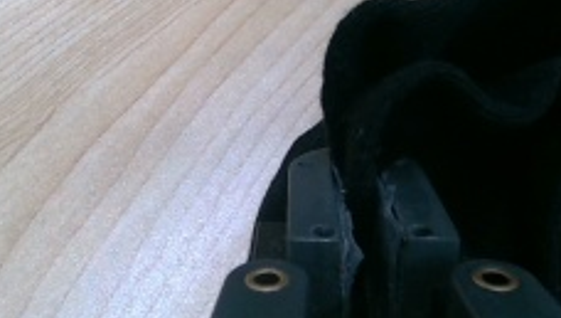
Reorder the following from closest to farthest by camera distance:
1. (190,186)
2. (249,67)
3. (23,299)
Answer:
(23,299) < (190,186) < (249,67)

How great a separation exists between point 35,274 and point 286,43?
0.095 metres

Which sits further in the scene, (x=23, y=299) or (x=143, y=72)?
(x=143, y=72)

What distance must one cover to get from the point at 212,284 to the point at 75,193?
0.039m

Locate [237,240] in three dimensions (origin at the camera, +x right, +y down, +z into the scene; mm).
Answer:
(-10, 20, 129)

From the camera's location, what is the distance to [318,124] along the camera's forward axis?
0.148 metres

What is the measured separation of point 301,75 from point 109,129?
57mm

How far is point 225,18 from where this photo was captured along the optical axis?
0.166 meters

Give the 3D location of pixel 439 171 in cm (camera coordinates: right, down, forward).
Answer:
(2.5, 0.2, 8.5)

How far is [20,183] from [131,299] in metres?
0.039

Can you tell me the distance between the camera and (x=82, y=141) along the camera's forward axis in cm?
13.5

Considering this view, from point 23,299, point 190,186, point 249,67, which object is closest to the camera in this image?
point 23,299

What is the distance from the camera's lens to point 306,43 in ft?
0.547

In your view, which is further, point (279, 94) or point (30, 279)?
point (279, 94)

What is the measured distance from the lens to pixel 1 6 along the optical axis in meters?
0.153

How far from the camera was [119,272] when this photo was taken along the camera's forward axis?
12.0 cm

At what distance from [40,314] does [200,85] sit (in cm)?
7.1

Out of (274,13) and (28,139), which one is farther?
(274,13)

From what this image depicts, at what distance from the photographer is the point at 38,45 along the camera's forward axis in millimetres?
148

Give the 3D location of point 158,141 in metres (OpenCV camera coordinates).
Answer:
(-0.031, -0.004, 0.139)

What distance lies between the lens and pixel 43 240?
121 millimetres

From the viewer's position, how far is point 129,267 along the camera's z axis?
0.397 feet

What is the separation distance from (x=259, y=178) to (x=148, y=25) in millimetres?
59
